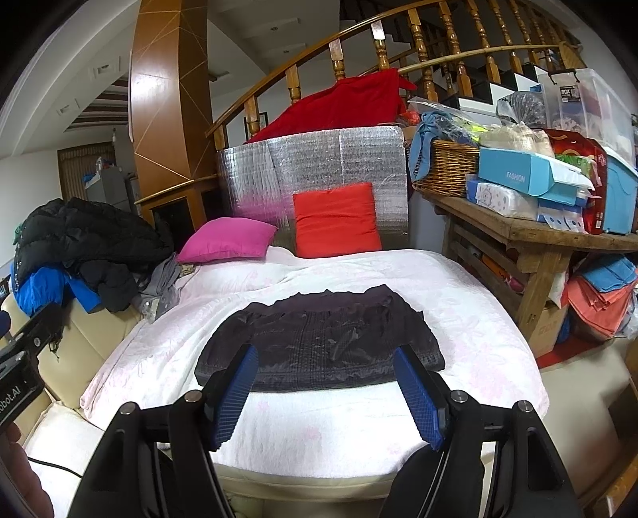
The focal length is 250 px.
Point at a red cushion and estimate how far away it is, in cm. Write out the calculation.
Pixel: (335, 220)
Endpoints: (296, 226), (375, 216)
Size in the image = √((375 − 296)² + (226 − 216)²) = 80 px
Real size ≈ 37.8 cm
Distance = focal length × real size / size in the image = 250 × 37.8 / 80 = 118.1 cm
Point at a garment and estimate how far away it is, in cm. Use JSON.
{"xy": [313, 340], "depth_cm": 48.3}
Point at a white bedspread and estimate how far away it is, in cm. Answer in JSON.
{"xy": [346, 432], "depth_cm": 36.1}
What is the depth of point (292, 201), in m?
1.228
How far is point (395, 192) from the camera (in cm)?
112.4
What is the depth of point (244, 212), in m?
1.258
